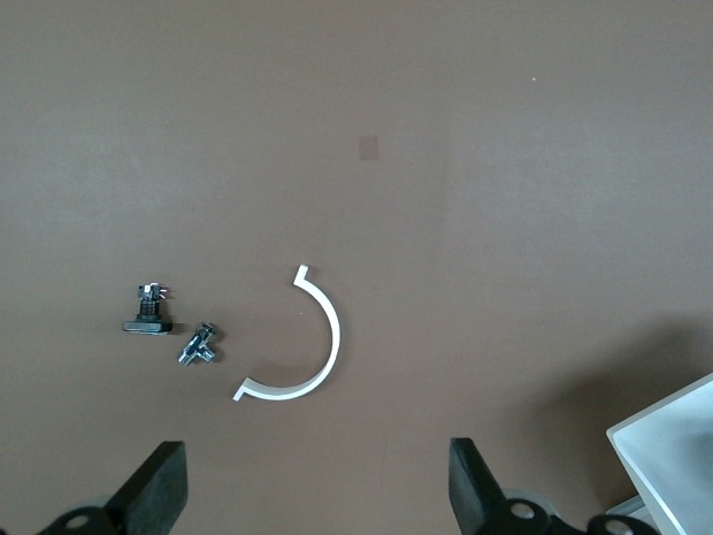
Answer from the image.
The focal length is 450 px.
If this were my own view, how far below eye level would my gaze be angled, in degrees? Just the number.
86
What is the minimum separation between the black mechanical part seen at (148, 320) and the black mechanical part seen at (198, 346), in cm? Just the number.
3
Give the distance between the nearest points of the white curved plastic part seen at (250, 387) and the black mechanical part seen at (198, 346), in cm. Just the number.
5
